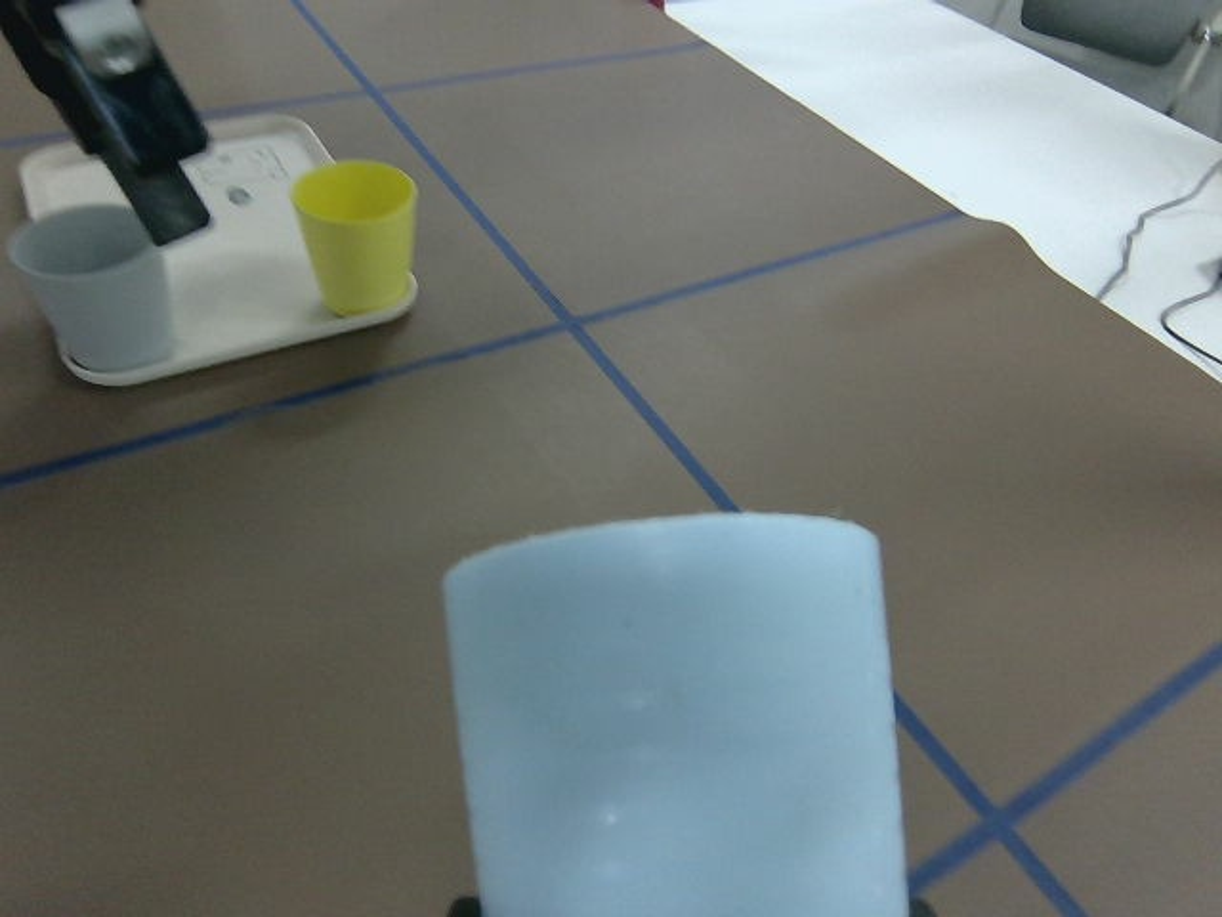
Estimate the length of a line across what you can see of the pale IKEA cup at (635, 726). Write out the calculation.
Actual span ~ 6.5 cm
Edges: (461, 737), (892, 710)
Span in the image = sqrt((892 - 461)**2 + (737 - 710)**2) = 432 px
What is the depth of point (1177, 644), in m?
0.47
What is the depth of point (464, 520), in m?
0.49
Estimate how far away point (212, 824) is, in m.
0.36
